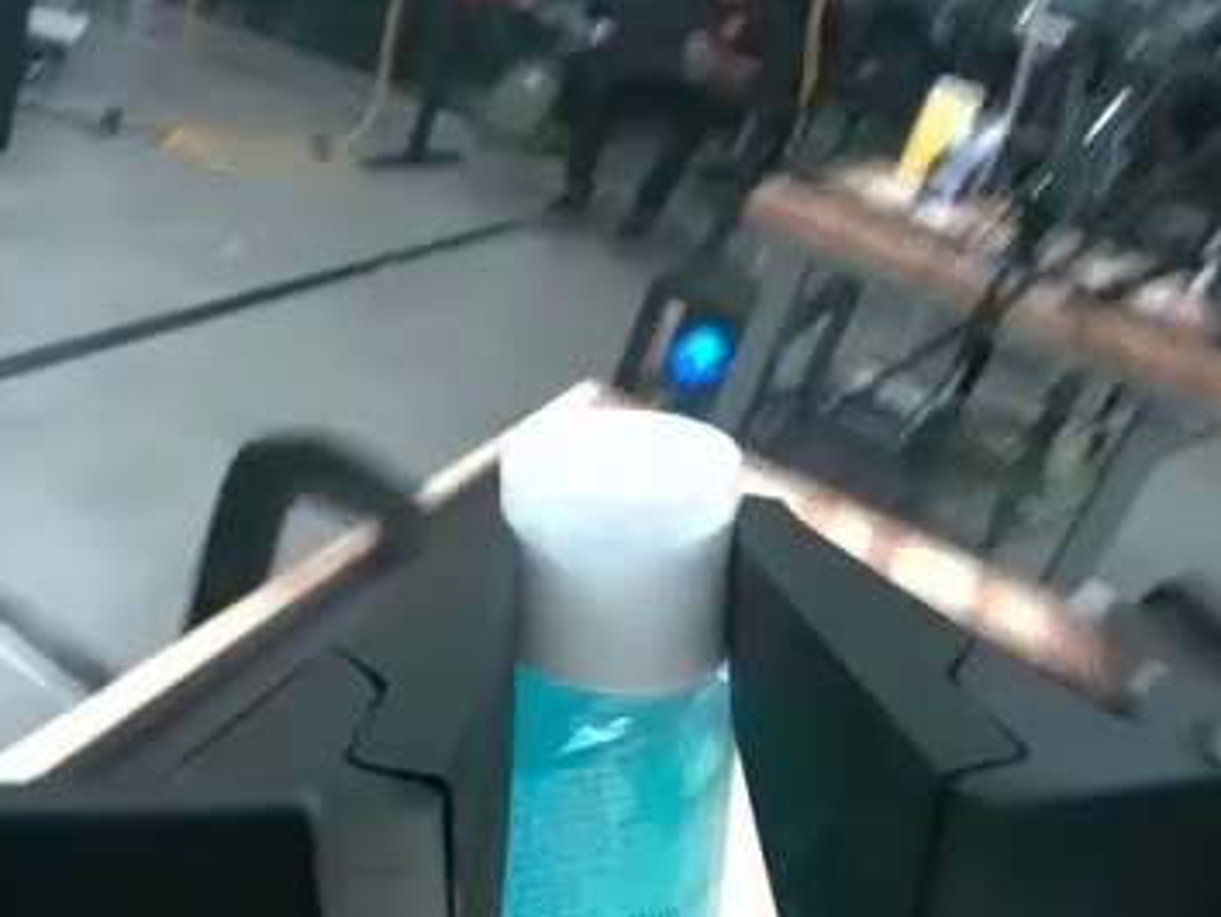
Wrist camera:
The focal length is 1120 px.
Estimate the camera's range to the white cap. No need to be exact.
~4 inches.
How long is the white cap, measured along its longest visible side? No need to be exact.
~1 inch.
Is the white cap small enough across to fit a 0.3 inches opening? True or false?
False.
